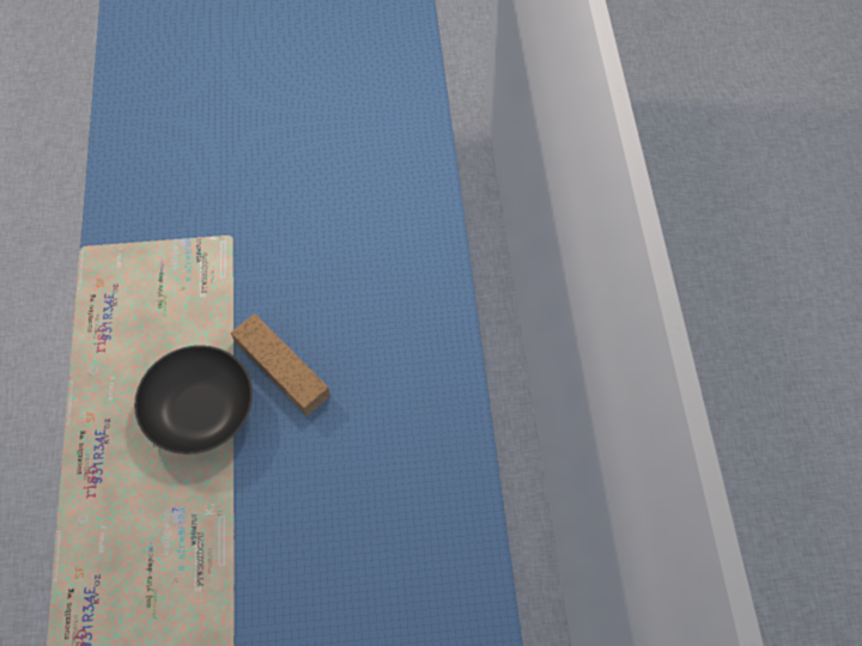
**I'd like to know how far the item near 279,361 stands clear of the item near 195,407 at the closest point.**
1.9 centimetres.

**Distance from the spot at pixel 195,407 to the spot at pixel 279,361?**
11.5 centimetres.

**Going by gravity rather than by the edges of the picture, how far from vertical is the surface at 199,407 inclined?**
90°.

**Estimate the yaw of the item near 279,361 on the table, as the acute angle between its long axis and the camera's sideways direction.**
46°.

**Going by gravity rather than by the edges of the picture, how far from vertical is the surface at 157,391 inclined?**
49°.

